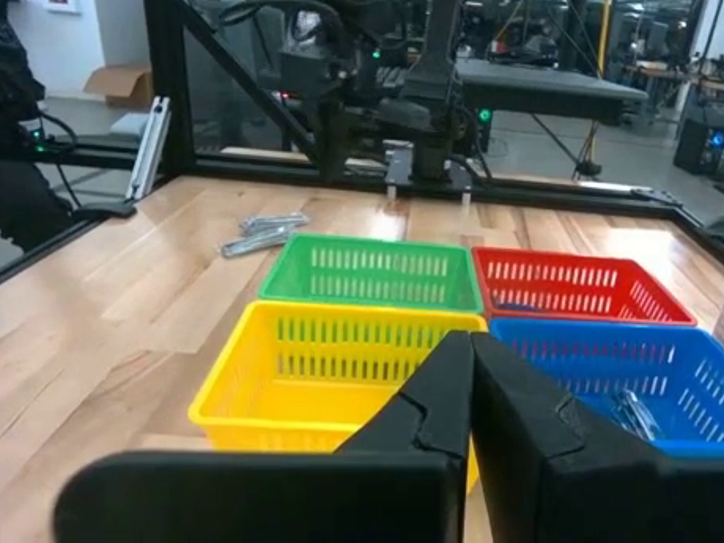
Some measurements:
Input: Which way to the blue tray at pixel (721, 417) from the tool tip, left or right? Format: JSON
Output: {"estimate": "right"}
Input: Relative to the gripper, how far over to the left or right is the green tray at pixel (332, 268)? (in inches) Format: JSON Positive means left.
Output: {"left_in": 3.7}
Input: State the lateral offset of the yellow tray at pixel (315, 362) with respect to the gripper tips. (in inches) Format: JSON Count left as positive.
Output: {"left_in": 3.4}
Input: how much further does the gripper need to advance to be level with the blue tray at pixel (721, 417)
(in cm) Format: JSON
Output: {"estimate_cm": 16.0}
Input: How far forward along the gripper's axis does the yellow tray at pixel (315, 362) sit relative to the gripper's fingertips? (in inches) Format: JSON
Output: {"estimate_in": 7.9}
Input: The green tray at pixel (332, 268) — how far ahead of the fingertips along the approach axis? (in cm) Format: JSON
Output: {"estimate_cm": 31.5}
